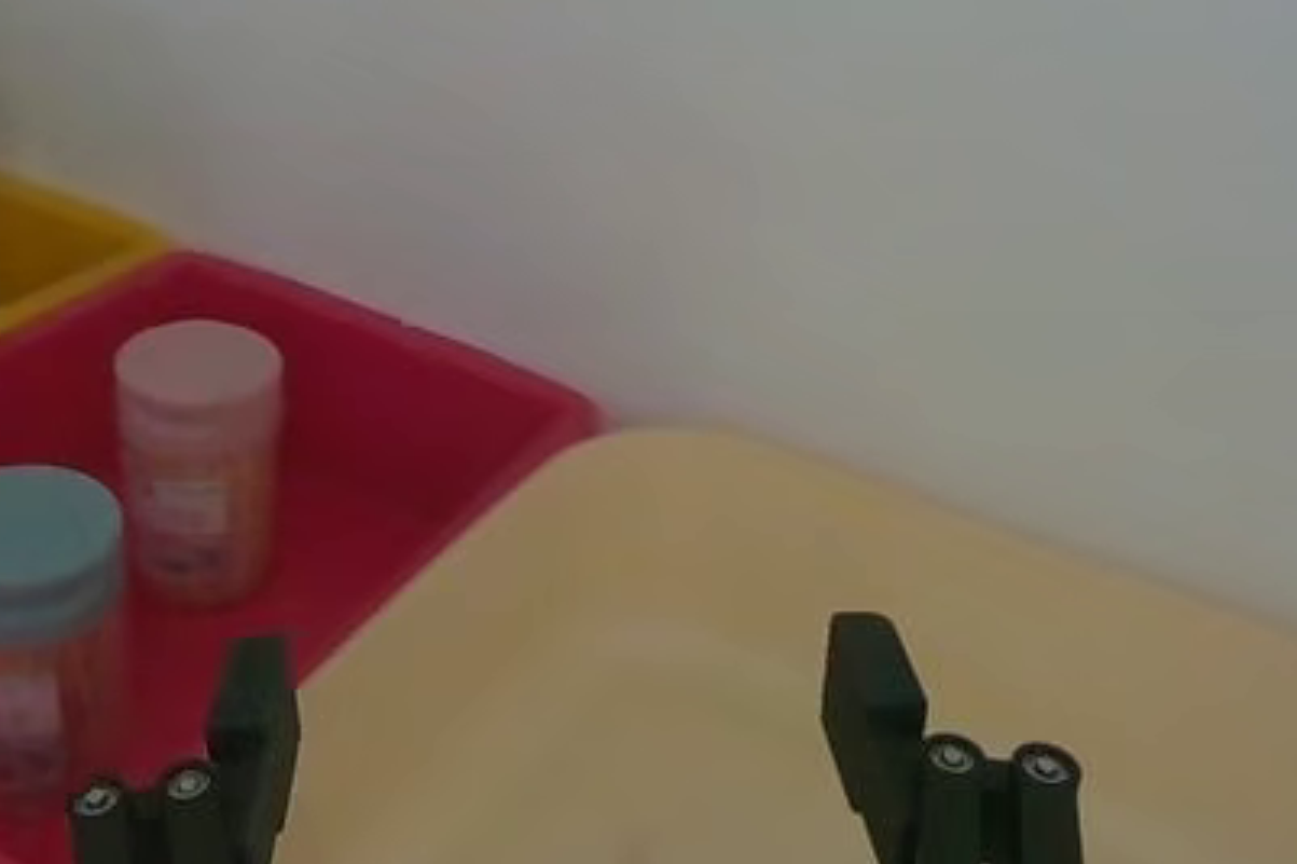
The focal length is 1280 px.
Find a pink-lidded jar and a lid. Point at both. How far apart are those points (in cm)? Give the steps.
Pink-lidded jar: pixel (198, 380), depth ~ 37.4 cm
Lid: pixel (21, 542), depth ~ 30.1 cm
Gap in the image plane ~ 4.6 cm
Depth gap = 37.4 - 30.1 = 7.3 cm
Straight-line distance = sqrt(gap in the image plane**2 + depth gap**2) = sqrt(4.6**2 + 7.3**2) = 8.6 cm
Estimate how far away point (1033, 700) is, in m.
0.364
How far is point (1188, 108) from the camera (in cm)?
30.6
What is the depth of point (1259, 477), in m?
0.333
